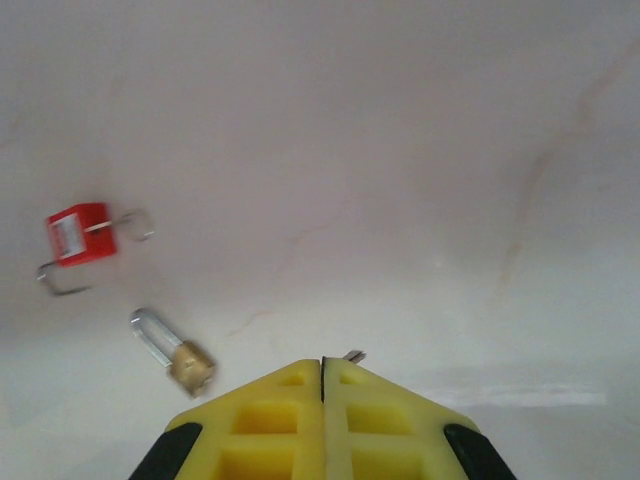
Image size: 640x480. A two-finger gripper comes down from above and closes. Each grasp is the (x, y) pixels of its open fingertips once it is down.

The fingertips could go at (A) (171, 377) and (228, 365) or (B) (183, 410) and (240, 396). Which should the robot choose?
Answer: A

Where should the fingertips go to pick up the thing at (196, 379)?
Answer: [[169, 349], [224, 396]]

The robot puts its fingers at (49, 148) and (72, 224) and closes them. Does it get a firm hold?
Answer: No

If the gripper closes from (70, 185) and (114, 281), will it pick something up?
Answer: Yes

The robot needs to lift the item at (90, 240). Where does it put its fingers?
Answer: [[82, 193], [103, 272]]

